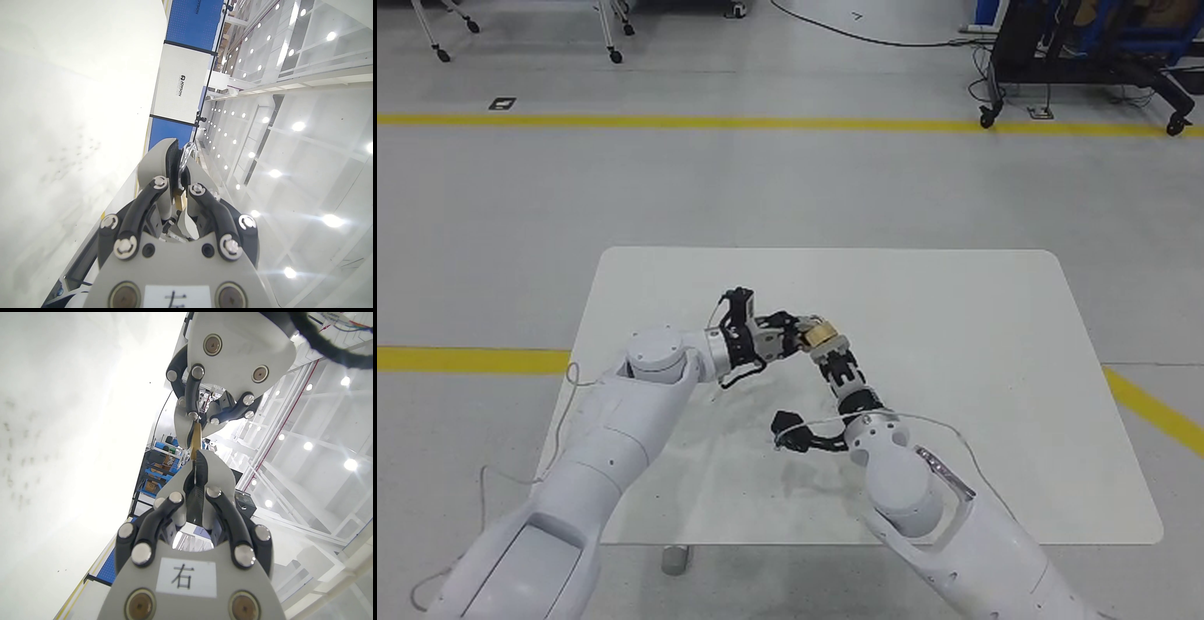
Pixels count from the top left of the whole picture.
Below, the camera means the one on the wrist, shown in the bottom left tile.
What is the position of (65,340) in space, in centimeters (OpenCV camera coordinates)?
(-12.7, -11.8, 12.1)

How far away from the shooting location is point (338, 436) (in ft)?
12.376

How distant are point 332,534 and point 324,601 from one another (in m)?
1.560

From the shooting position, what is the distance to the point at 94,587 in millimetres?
2196

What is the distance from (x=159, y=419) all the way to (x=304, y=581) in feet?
16.996

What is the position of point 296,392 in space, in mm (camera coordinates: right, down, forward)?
(4188, -2692, 5502)

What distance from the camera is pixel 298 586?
10.701ft

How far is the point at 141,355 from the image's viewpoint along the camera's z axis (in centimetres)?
25.3

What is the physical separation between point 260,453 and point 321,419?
92.13 inches

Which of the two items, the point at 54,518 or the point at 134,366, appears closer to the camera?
the point at 54,518

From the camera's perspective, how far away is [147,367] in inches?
11.42

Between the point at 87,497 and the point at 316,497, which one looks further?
the point at 316,497

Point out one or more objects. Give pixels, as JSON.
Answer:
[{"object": "key", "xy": [197, 438]}]

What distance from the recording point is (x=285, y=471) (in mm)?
5206

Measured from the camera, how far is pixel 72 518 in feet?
0.806

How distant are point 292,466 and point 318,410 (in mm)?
2022

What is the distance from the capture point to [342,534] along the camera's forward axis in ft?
10.093

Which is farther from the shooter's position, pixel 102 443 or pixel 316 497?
pixel 316 497
